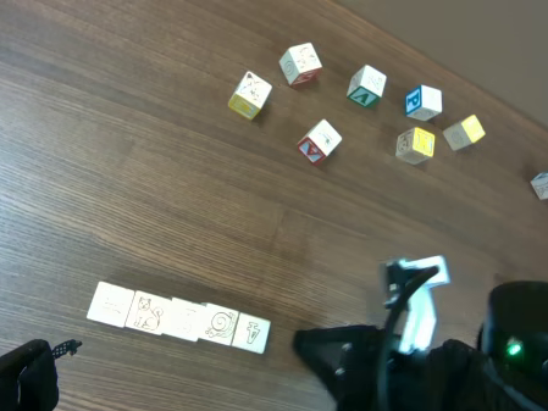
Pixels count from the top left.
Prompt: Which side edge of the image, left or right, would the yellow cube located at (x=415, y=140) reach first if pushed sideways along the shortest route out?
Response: right

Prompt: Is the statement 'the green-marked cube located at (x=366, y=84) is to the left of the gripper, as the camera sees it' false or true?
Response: false

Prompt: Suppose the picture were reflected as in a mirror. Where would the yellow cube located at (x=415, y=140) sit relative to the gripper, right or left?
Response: left

